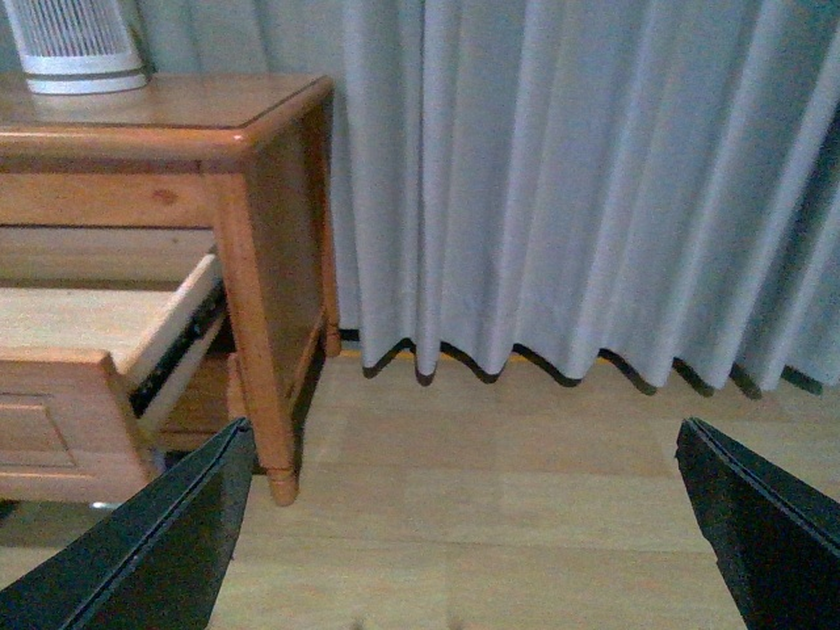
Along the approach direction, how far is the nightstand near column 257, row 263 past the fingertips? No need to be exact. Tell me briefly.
0.38 metres more.
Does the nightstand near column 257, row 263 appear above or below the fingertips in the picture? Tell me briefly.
The nightstand near column 257, row 263 appears above the fingertips in the picture.
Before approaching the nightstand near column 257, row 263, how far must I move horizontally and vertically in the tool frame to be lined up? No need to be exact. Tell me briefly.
Shift 0.16 metres to the left and 0.13 metres down.
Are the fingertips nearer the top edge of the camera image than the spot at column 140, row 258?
No.
